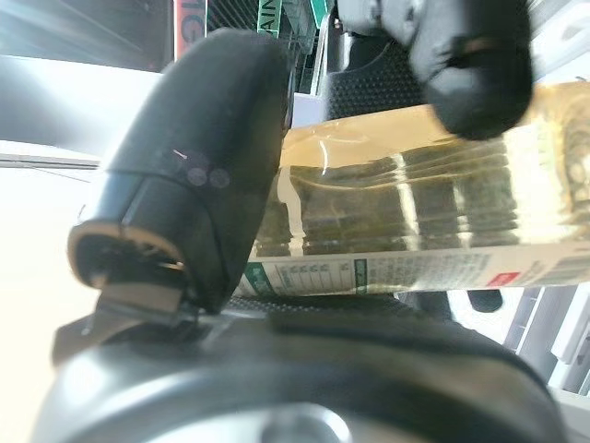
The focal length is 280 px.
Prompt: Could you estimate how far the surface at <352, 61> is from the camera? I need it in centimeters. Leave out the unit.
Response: 14.5

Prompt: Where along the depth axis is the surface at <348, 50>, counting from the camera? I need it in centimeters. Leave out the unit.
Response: 14.5

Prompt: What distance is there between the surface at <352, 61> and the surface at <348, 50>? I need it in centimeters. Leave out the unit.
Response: 0.6

